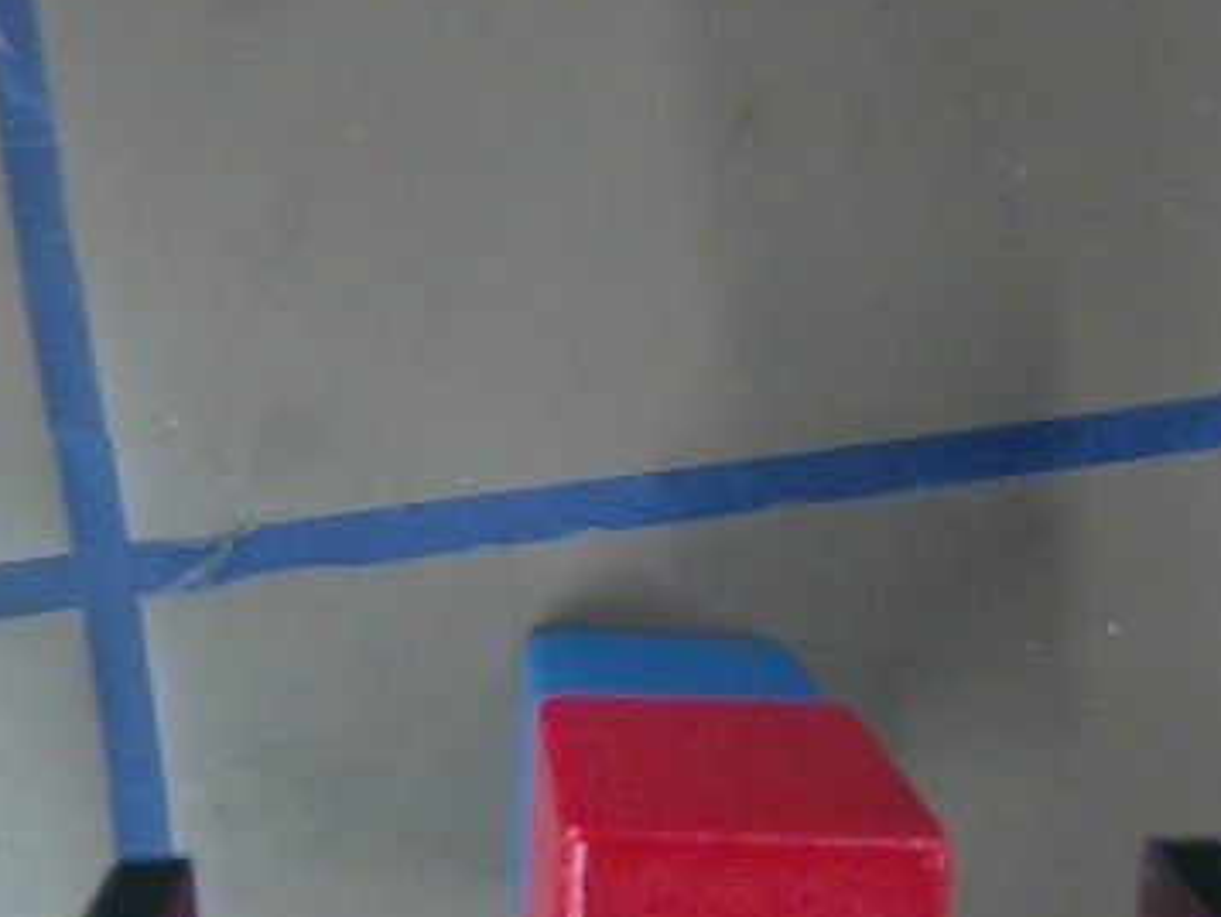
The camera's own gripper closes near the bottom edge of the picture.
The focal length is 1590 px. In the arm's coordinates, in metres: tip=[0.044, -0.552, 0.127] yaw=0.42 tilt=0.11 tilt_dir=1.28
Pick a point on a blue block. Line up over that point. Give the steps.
Blue block: pixel (654, 668)
Where the gripper would land: (560, 613)
Error right in the image ~ 0.015 m
Error up in the image ~ -0.007 m
Image right, in the arm's axes = (cos(yaw), sin(yaw)) = (cos(0.42), sin(0.42)) = (0.913, 0.408)
Image up, in the arm's axes = (-sin(yaw), cos(yaw)) = (-0.408, 0.913)
Move = error right * image right + error up * image up = 0.015 * (0.913, 0.408) + (-0.007) * (-0.408, 0.913) = (0.017, 0.000) m
New position = tip + move = (0.044, -0.552) + (0.017, 0.000) = (0.061, -0.552) m
Length of the move = sqrt(0.017**2 + 0.000**2) = 0.017 m
Lined up already (within 0.02 m)? 0.017 < 0.02, so yes
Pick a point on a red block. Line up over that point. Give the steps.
Red block: pixel (733, 908)
Where the gripper would land: (560, 613)
Error right in the image ~ 0.014 m
Error up in the image ~ -0.017 m
Image right, in the arm's axes = (cos(yaw), sin(yaw)) = (cos(0.42), sin(0.42)) = (0.913, 0.408)
Image up, in the arm's axes = (-sin(yaw), cos(yaw)) = (-0.408, 0.913)
Move = error right * image right + error up * image up = 0.014 * (0.913, 0.408) + (-0.017) * (-0.408, 0.913) = (0.020, -0.010) m
New position = tip + move = (0.044, -0.552) + (0.020, -0.010) = (0.064, -0.562) m
Length of the move = sqrt(0.020**2 + (-0.010)**2) = 0.022 m
Lined up already (within 0.02 m)? 0.022 >= 0.02, so no
